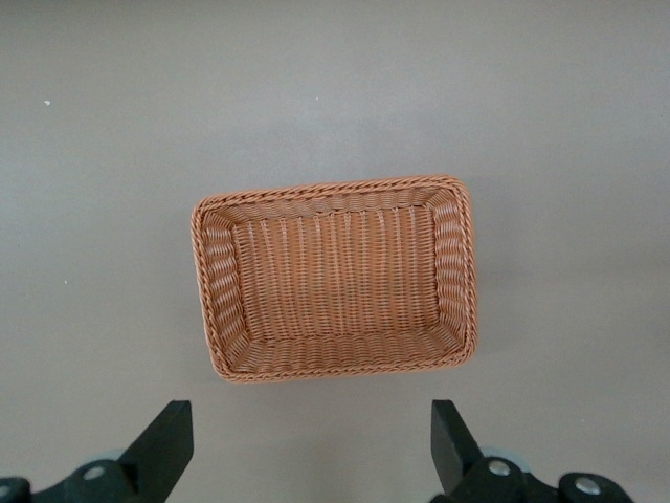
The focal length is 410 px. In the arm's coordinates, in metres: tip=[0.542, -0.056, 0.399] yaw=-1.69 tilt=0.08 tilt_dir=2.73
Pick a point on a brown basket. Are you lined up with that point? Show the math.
Brown basket: at (327, 278)
Where the gripper would land: (337, 253)
Offset right in the picture ~ -0.016 m
Offset up in the picture ~ -0.034 m
Picture right, in the arm's axes = (cos(yaw), sin(yaw)) = (cos(-1.69), sin(-1.69)) = (-0.119, -0.993)
Picture up, in the arm's axes = (-sin(yaw), cos(yaw)) = (0.993, -0.119)
Move = offset right * picture right + offset up * picture up = -0.016 * (-0.119, -0.993) + (-0.034) * (0.993, -0.119) = (-0.032, 0.020) m
New position = tip + move = (0.542, -0.056) + (-0.032, 0.020) = (0.510, -0.036) m
Distance to move = sqrt((-0.032)**2 + 0.020**2) = 0.038 m
Lined up (within 0.02 m)? 0.038 >= 0.02, so no
